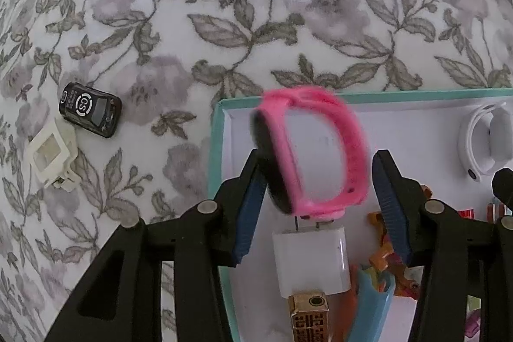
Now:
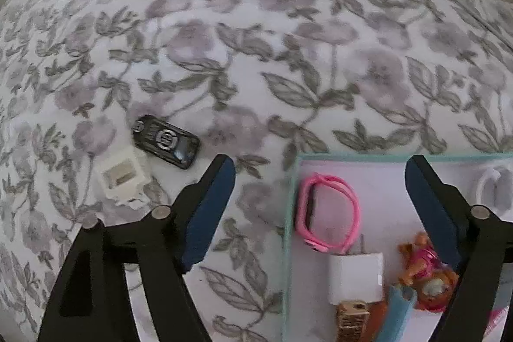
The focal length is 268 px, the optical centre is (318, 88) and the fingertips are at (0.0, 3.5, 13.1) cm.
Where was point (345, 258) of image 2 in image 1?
[293, 236]
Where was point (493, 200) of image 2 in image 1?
[488, 149]
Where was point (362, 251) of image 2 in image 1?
[315, 226]
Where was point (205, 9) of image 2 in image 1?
out of view
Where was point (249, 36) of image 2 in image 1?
out of view
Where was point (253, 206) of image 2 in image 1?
[181, 174]
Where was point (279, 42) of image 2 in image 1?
out of view
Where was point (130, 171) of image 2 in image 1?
[56, 148]
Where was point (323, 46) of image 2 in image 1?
out of view
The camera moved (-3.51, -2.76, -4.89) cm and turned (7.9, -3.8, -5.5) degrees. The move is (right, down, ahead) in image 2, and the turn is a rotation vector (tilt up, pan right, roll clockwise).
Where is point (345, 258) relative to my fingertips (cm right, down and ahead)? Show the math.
Same point in image 1: (293, 236)
Lens distortion: too large to triangulate
Depth by eye: about 16.8 cm
Right of the camera: about 2.0 cm
Down from the camera: about 12.5 cm
Offset = (right, down, depth) - fingertips = (2.0, 12.5, 16.8) - (0.0, 3.5, 13.1) = (2.0, 9.0, 3.7) cm
Between the fingers? no
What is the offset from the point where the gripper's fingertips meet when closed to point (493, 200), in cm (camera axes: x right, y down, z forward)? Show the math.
Same point in image 1: (488, 149)
Lens distortion: too large to triangulate
Depth by eye: about 21.9 cm
Right of the camera: about 18.4 cm
Down from the camera: about 11.8 cm
Offset = (right, down, depth) - fingertips = (18.4, 11.8, 21.9) - (0.0, 3.5, 13.1) = (18.4, 8.3, 8.8) cm
Between the fingers? no
